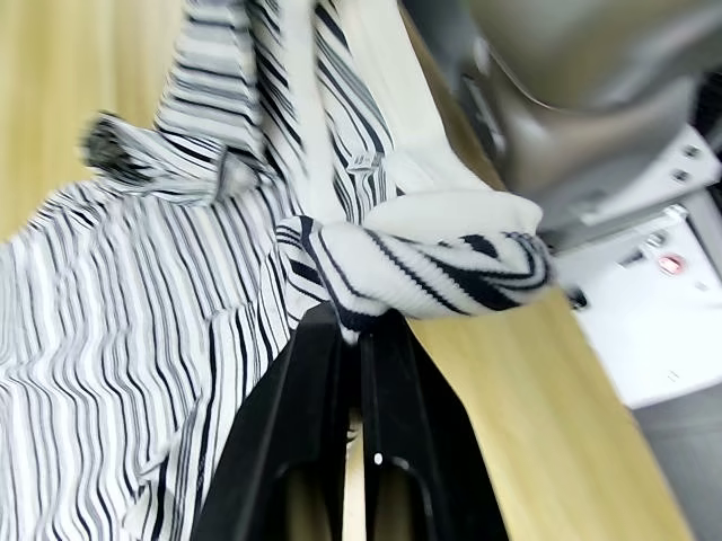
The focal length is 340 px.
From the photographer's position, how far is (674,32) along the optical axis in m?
0.119

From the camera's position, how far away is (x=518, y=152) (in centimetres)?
17.8

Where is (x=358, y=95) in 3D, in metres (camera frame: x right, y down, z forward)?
(-0.003, -0.098, 0.171)

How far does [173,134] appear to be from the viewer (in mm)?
200

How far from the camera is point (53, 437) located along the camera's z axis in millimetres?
196

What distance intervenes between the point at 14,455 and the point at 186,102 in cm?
23.4

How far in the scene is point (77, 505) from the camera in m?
0.179

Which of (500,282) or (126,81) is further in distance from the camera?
(126,81)

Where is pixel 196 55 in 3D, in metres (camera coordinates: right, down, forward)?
(-0.085, -0.120, 0.174)

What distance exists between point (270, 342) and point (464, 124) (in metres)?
0.155

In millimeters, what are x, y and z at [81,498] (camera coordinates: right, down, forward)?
(-150, 111, 179)

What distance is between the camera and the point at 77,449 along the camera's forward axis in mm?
189

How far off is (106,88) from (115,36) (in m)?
0.066

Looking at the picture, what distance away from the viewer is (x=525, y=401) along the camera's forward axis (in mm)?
153

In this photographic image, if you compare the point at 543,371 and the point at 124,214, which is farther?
the point at 124,214

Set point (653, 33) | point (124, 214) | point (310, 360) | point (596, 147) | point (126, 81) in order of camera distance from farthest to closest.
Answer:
point (126, 81)
point (124, 214)
point (596, 147)
point (653, 33)
point (310, 360)

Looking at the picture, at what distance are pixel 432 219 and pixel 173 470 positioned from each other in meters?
0.172

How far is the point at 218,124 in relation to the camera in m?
0.189

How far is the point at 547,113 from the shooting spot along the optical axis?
0.534 feet

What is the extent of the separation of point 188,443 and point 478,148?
20.9 cm

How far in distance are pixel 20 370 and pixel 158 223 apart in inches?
5.26

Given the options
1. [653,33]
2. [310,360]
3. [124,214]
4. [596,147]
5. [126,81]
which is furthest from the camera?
[126,81]
